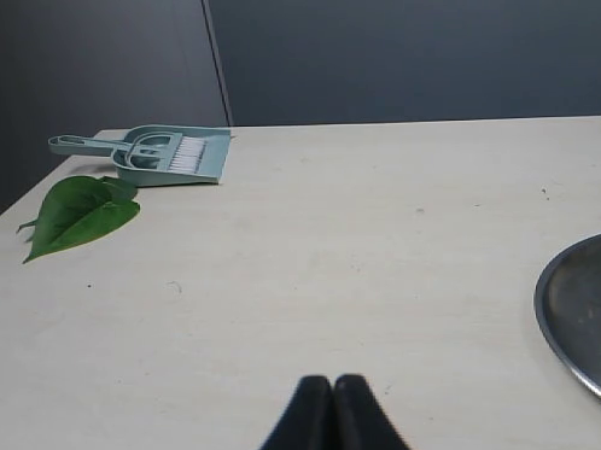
The scene depth at the small dustpan at pixel <153, 156> is 616 millimetres.
A grasp on the green leaf at pixel <83, 208> requires a jaw opening of about 90 millimetres.
The camera sees the green leaf at pixel <83, 208> at a depth of 549 millimetres.
